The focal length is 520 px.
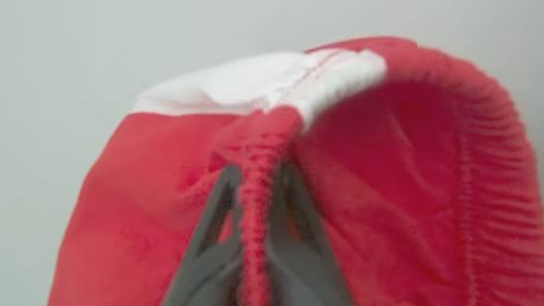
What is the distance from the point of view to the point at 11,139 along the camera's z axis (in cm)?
56.3

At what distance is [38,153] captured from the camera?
569mm

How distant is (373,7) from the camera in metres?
0.434

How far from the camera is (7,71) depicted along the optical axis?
1.678 ft

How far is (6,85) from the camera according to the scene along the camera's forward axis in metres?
0.522
